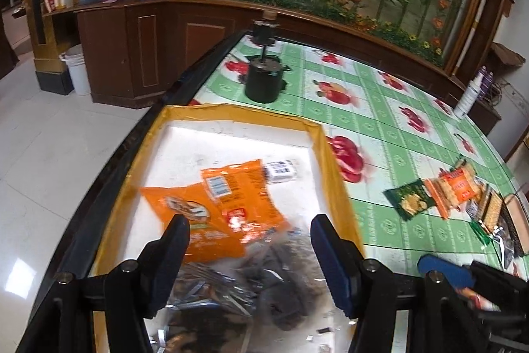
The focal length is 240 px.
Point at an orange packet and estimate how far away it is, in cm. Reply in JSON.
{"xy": [238, 188], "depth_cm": 22.0}
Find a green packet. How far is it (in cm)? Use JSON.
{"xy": [411, 198], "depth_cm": 25.6}
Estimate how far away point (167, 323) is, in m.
0.115
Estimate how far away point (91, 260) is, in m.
0.152
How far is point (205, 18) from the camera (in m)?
1.141
